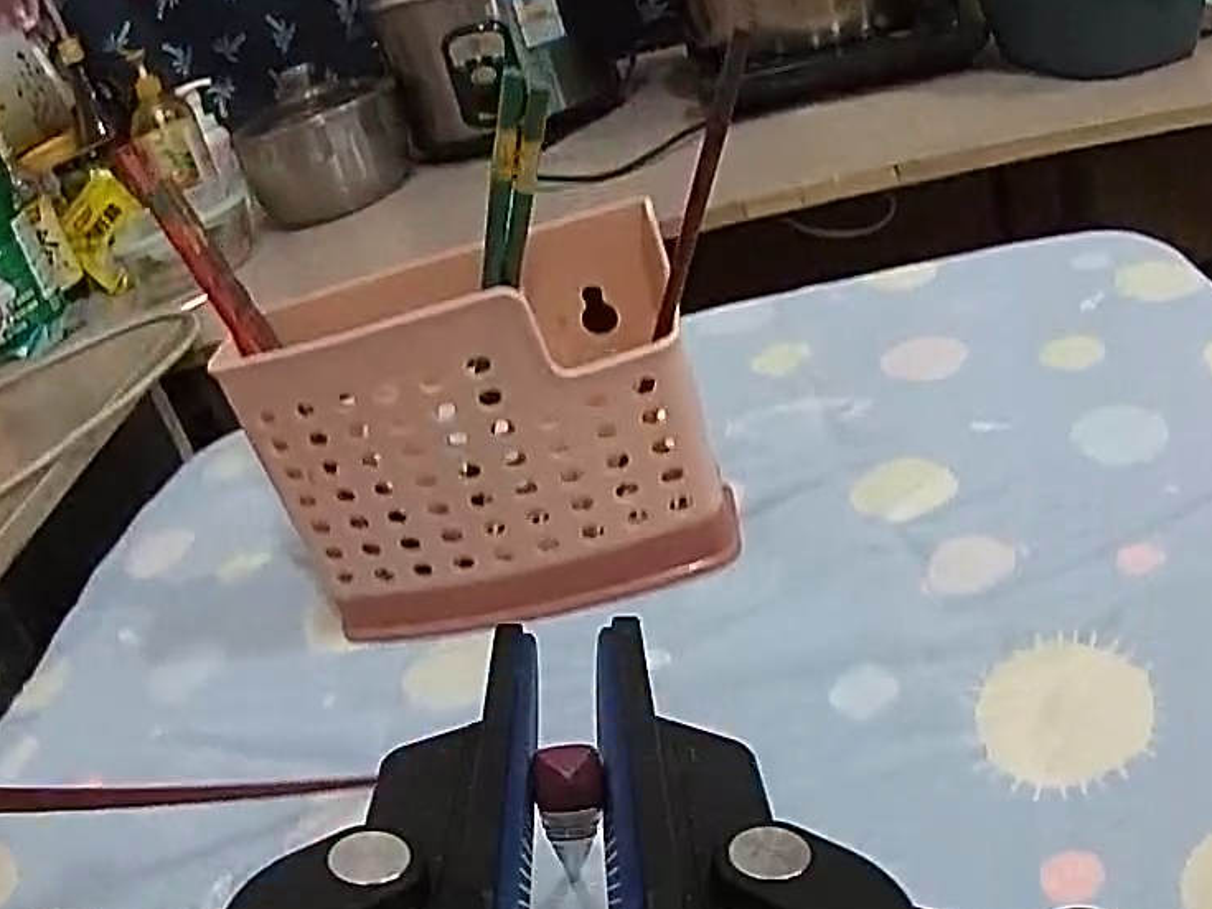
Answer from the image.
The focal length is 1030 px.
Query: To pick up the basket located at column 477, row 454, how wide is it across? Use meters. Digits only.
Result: 0.179
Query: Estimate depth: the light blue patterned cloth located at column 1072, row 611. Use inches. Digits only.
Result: 13.0
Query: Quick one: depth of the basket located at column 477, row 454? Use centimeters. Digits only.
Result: 40.0
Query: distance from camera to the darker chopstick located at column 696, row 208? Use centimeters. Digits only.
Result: 37.3
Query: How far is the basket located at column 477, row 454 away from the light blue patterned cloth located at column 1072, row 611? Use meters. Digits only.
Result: 0.234
